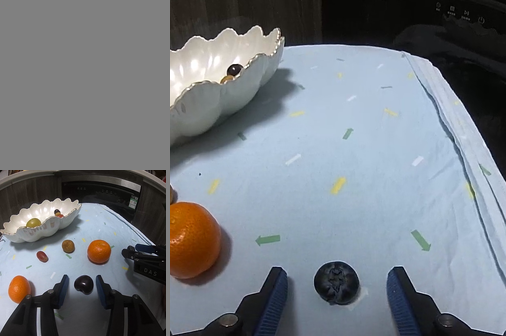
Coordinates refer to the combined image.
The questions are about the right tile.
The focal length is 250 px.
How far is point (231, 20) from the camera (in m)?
0.446
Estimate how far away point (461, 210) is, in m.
0.152
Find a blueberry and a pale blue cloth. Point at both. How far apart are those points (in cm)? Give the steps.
Blueberry: pixel (336, 283), depth: about 11.5 cm
Pale blue cloth: pixel (373, 153), depth: about 19.0 cm
Offset across the image: about 8.3 cm
Depth offset = 19.0 - 11.5 = 7.5 cm
Distance = sqrt(offset across the image^2 + depth offset^2) = sqrt(8.3^2 + 7.5^2) = 11.2 cm
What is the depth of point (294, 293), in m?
0.122
